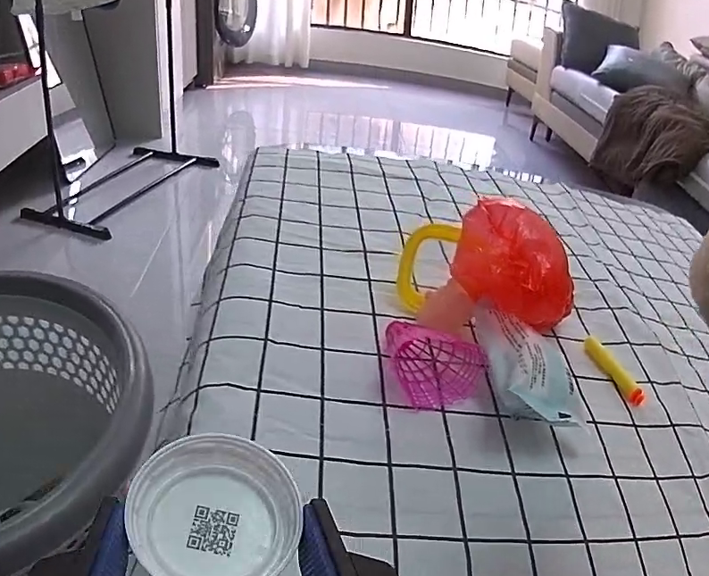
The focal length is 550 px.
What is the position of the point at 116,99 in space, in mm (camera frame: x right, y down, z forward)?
(-847, -743, 1848)

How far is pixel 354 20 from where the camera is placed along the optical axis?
347.8 cm

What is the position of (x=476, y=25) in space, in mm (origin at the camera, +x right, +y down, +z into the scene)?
(945, -1837, 3491)

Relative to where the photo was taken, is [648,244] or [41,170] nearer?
[648,244]

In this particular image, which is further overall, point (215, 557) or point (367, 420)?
point (367, 420)

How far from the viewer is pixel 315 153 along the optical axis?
2.278ft

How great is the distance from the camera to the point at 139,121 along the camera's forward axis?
191.4 centimetres

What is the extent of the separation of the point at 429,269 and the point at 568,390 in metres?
0.198

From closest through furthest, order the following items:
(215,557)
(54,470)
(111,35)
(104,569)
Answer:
(104,569) < (215,557) < (54,470) < (111,35)

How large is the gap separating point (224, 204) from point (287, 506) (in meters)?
1.514

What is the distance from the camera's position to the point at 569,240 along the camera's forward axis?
588 millimetres

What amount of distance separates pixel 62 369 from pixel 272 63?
3.235 meters

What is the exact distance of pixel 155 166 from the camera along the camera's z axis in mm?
1750

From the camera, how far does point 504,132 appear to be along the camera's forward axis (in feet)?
9.257

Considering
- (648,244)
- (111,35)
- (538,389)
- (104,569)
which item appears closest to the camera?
(104,569)

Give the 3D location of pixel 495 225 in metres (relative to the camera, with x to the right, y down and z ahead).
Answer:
(0.095, -0.043, 0.356)

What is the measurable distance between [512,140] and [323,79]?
4.071 ft

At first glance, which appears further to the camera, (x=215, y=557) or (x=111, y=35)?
(x=111, y=35)

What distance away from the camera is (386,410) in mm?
330

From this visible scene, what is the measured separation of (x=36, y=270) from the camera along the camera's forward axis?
1.157m

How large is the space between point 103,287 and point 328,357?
37.20 inches

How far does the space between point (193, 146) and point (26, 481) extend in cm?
178.0

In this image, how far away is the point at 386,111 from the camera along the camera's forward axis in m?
2.790
